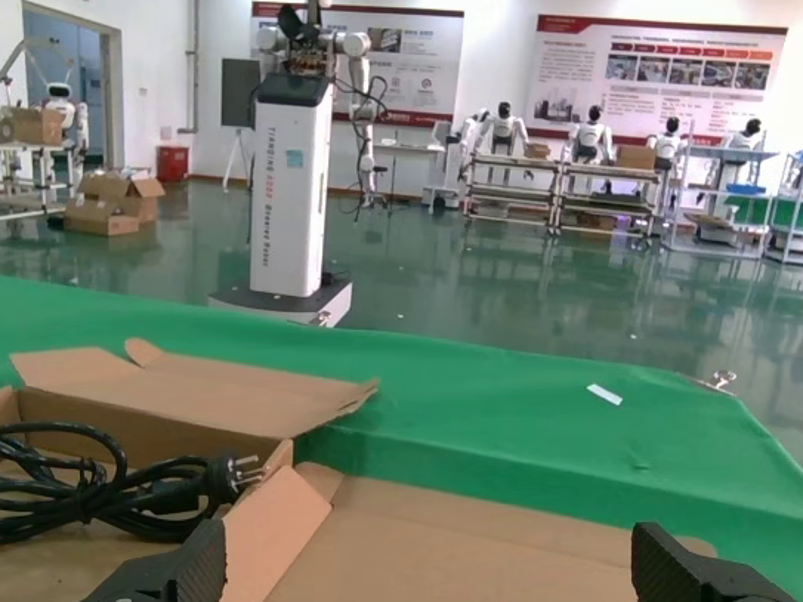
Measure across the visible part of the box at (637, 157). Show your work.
True size ≈ 32.8 cm
Edge pixels: (619, 155), (654, 159)
Size in pixels = √((654 - 619)² + (159 - 155)²) = 35 px
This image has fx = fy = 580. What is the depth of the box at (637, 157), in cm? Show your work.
Depth = focal length × true size / size in pixels = 580 × 32.8 / 35 = 543.5 cm
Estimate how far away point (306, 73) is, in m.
2.58
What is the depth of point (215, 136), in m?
6.95
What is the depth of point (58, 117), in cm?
463.0
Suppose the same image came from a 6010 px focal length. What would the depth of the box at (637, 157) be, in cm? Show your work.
Depth = focal length × true size / size in pixels = 6010 × 32.8 / 35 = 5632.2 cm
